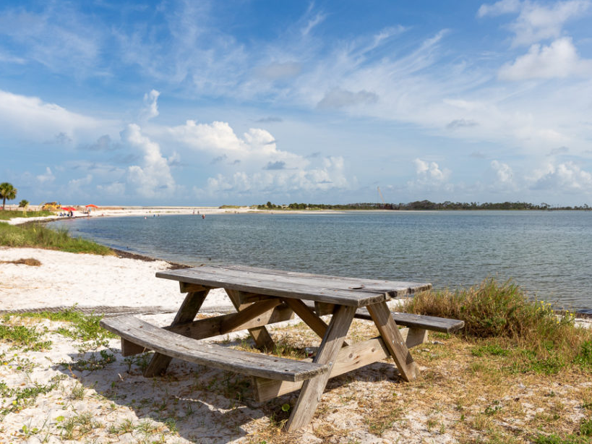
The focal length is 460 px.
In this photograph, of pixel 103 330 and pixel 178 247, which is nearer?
pixel 103 330

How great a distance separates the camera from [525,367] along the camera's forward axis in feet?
16.9

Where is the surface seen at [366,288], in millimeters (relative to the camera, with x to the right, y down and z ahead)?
(629, 593, 4110)

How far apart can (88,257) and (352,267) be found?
11066 mm

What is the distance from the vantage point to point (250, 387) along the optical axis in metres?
4.57

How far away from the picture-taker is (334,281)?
181 inches

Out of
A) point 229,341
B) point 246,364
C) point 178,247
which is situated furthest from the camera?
point 178,247

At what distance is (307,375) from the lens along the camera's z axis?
127 inches

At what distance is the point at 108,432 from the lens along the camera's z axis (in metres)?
3.61

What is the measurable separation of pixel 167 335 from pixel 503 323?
15.4ft

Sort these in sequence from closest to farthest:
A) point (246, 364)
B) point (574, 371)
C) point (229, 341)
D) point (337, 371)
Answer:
1. point (246, 364)
2. point (337, 371)
3. point (574, 371)
4. point (229, 341)

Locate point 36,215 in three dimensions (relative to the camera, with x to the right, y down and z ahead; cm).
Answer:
(-3800, -97, 6897)

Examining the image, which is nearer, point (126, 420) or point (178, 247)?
point (126, 420)

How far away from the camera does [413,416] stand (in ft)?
12.9

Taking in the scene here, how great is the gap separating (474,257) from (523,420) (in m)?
22.7

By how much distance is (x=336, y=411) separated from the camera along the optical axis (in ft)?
13.3

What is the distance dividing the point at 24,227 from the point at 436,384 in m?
28.6

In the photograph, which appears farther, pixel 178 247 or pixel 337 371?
pixel 178 247

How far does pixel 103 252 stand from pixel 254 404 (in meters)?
19.7

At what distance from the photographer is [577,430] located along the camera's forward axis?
356 cm

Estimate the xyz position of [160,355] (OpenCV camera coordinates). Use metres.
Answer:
(-1.37, 1.36, 4.73)

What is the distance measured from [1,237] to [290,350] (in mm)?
17759

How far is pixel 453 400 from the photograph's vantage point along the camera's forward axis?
429cm
